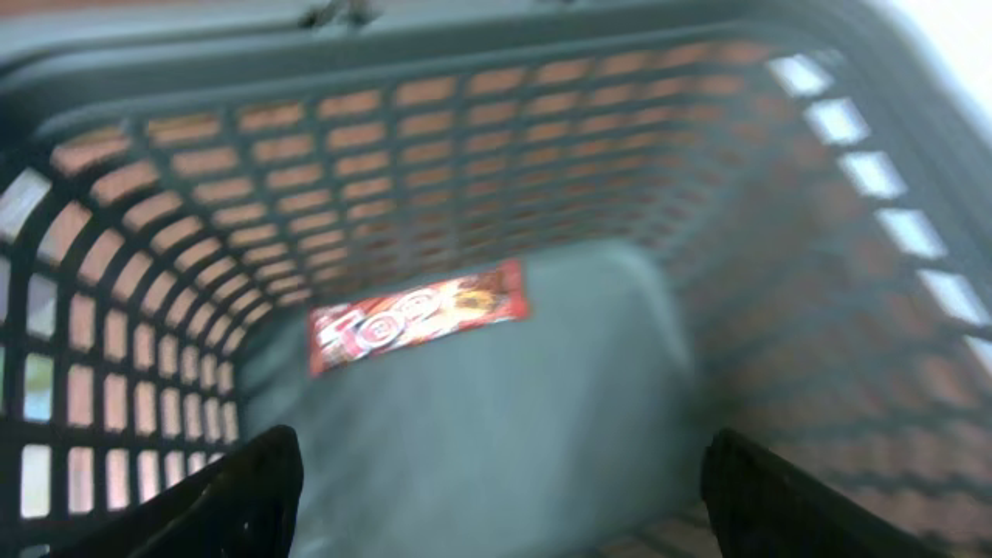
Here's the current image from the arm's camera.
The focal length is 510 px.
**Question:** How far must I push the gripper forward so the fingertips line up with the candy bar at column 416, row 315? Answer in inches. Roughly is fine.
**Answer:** That'd be 11 in.

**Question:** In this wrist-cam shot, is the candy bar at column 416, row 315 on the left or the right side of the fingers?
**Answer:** Left, no doubt.

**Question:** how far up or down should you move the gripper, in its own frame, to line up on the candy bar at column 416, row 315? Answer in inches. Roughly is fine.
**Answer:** Move 5 in down.

